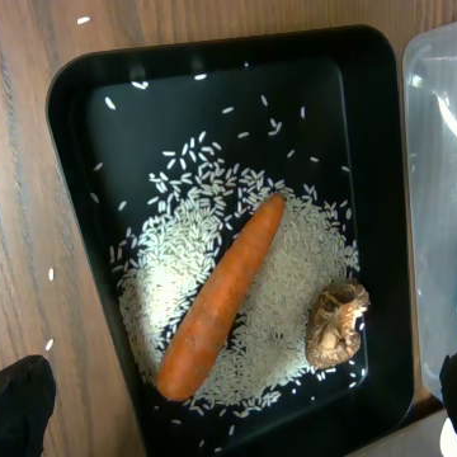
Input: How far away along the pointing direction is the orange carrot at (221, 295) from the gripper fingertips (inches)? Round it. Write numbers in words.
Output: Five inches
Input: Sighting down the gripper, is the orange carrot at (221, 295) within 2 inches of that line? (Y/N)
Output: N
